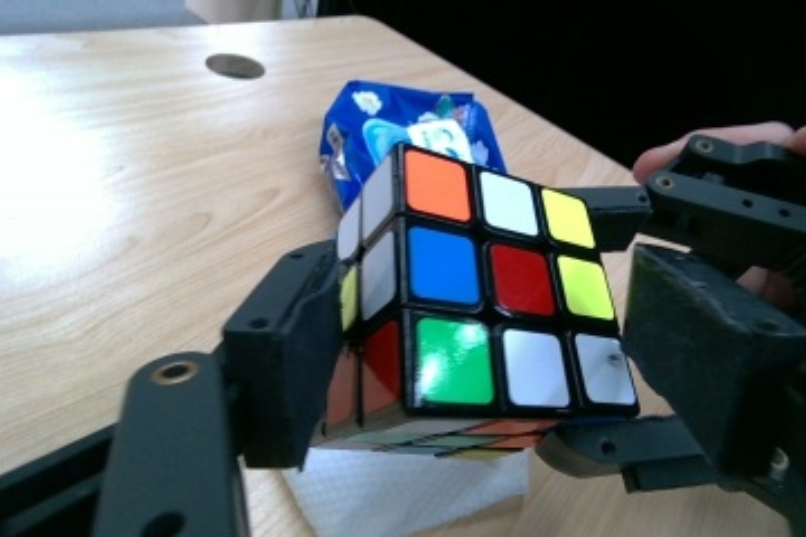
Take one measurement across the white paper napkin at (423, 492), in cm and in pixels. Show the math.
Physical size ≈ 10.0 cm
Endpoints: (294, 492), (525, 492)
Size in the image = 525 − 294 = 231 px
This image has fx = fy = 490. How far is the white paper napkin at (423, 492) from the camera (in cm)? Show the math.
Distance from the camera = focal length × physical size ÷ size in the image = 490 × 10.0 ÷ 231 = 21.2 cm
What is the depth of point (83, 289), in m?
0.227
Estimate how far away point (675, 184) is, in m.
0.142
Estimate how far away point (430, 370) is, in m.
0.095
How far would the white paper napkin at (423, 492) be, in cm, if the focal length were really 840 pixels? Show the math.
Distance from the camera = focal length × physical size ÷ size in the image = 840 × 10.0 ÷ 231 = 36.4 cm
